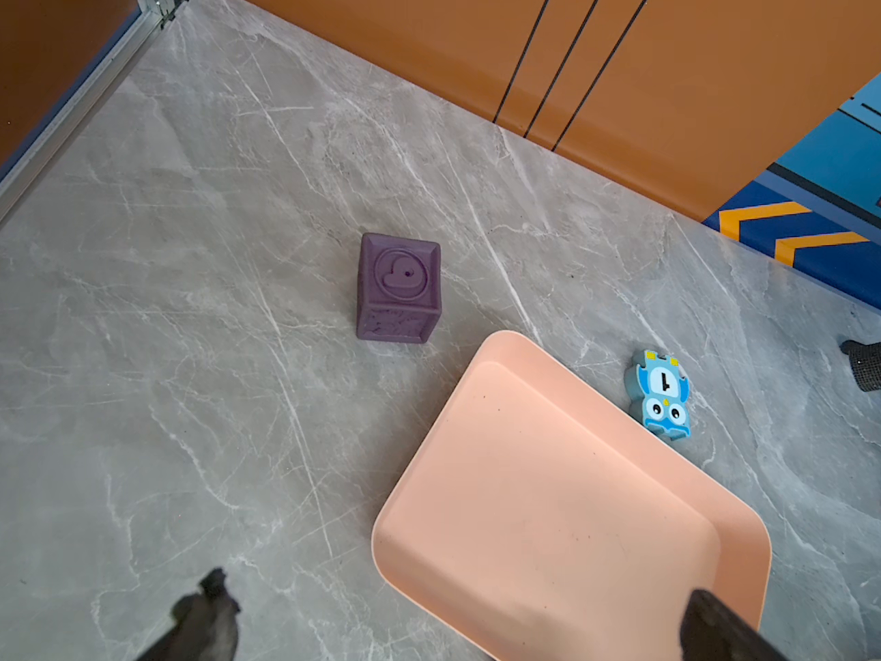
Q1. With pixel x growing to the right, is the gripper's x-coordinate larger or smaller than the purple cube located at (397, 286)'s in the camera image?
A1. Larger.

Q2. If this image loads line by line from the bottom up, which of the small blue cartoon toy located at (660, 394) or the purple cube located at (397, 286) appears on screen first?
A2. The small blue cartoon toy.

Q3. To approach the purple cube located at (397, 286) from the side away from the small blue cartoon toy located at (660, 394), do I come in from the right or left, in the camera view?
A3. Left.

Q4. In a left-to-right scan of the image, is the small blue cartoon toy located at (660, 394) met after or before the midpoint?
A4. After.

